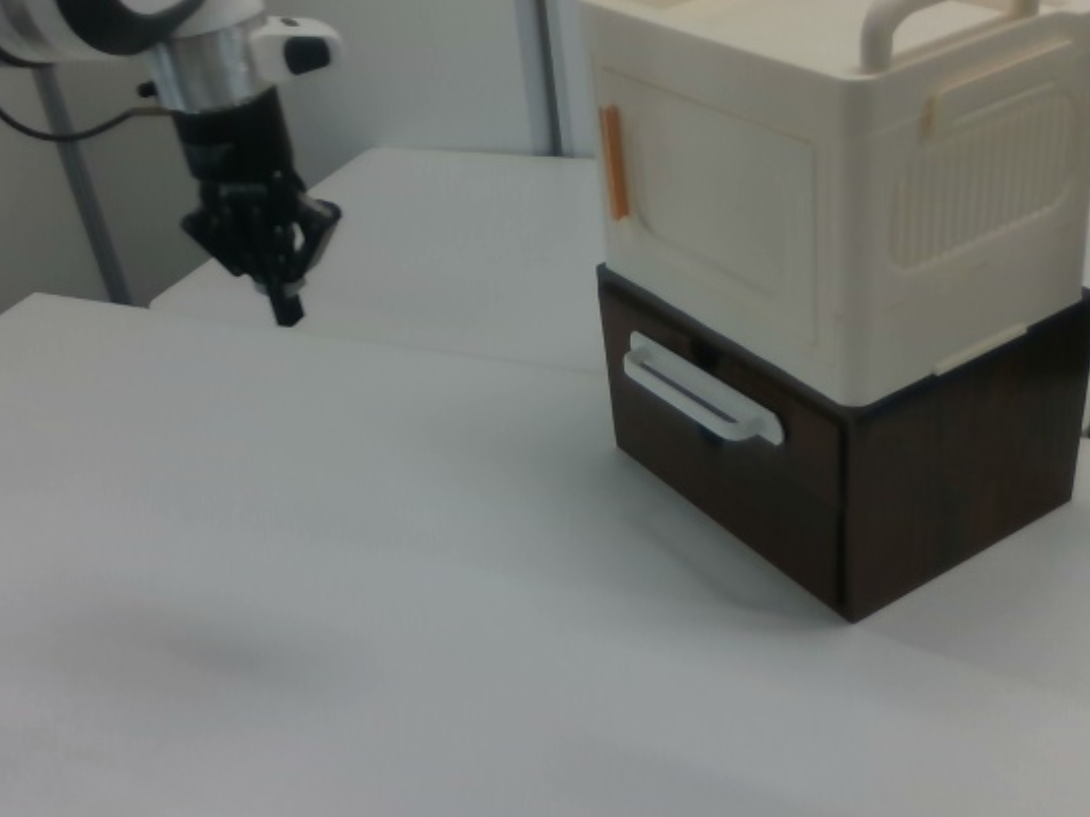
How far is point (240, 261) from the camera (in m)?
0.93
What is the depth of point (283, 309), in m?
0.94
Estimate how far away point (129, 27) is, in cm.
72.7
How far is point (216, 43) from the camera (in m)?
0.81
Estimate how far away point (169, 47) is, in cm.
80.6
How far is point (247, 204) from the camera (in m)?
0.90
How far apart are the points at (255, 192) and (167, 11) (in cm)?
17.0
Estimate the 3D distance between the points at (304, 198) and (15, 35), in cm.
22.0
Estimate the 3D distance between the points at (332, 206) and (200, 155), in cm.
9.8
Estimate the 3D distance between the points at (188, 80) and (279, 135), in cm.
7.5
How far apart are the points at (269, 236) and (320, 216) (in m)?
0.05
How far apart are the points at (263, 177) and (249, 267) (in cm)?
8.5
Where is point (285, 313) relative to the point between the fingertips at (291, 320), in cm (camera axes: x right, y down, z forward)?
-0.2, -0.3, -1.5
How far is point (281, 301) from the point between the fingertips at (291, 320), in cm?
2.4
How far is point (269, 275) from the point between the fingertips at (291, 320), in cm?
4.3
